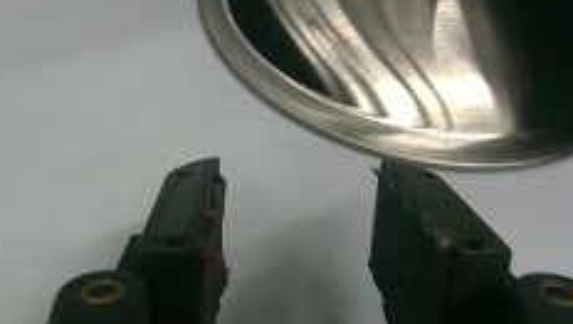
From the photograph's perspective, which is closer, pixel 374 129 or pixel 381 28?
pixel 374 129

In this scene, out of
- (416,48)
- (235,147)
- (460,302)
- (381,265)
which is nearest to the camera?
(460,302)

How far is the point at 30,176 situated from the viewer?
0.13 meters

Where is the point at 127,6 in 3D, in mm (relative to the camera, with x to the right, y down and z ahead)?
(-51, -50, 171)

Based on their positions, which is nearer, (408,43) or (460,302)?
(460,302)

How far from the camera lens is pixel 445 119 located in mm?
148

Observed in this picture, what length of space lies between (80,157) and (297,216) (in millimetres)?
57

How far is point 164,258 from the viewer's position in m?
0.07

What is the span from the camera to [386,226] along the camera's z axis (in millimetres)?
87

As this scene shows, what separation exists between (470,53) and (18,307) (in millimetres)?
138

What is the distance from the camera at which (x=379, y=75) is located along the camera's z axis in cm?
15.4

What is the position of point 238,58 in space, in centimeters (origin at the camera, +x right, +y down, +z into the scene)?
(-1.4, -3.0, 15.6)

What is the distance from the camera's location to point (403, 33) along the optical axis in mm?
165

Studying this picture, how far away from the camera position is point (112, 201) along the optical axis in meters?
0.13

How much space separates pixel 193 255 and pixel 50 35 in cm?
11.8

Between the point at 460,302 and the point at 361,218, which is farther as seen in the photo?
the point at 361,218

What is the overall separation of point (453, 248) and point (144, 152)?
9.1 centimetres

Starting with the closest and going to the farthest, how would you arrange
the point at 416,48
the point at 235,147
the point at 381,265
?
the point at 381,265 → the point at 235,147 → the point at 416,48

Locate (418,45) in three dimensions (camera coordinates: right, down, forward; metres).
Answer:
(0.038, -0.034, 0.162)

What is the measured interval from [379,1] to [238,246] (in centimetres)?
9.4

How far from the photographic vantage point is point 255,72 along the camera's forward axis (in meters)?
0.15

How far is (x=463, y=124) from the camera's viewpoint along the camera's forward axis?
0.484 feet
